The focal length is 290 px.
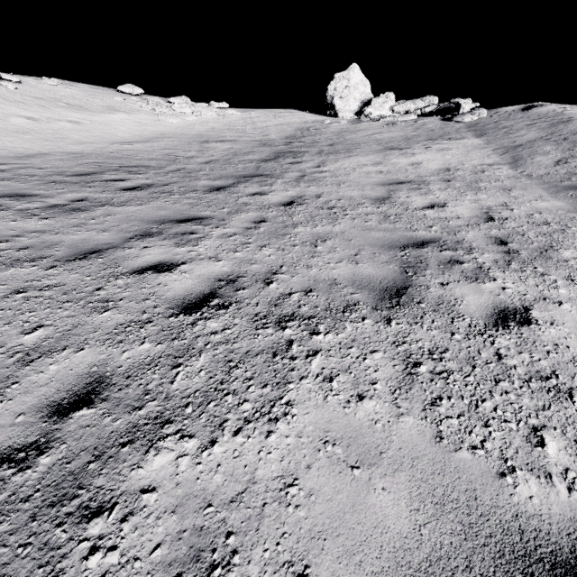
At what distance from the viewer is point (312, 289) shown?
3395 mm

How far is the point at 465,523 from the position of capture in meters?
1.51

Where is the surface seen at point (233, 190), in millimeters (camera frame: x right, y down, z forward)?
(-1420, -2506, 7391)

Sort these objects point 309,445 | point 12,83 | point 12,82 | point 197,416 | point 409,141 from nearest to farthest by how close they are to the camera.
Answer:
point 309,445 < point 197,416 < point 409,141 < point 12,83 < point 12,82

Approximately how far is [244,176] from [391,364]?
308 inches

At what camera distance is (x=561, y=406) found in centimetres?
212

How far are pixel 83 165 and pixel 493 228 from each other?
11359 millimetres

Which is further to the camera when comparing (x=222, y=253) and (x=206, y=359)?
(x=222, y=253)

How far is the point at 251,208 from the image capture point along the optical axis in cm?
618

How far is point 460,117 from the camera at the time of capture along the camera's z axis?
1459cm

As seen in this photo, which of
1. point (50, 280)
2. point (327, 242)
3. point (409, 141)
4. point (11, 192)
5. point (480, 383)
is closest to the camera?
point (480, 383)

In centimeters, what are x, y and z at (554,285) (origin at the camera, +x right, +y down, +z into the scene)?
(329, -4, 356)

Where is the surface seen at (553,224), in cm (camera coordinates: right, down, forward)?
(503, -121, 548)

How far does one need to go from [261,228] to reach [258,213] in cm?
90

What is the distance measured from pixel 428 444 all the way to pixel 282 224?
4251mm

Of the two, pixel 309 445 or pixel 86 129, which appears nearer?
pixel 309 445

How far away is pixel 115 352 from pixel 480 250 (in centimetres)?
497

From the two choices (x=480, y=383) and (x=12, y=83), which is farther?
(x=12, y=83)

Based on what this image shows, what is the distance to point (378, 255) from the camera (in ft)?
13.9

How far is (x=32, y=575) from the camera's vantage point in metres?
1.29

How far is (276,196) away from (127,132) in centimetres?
1254

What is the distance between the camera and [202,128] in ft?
55.3

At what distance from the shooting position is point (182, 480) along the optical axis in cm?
164
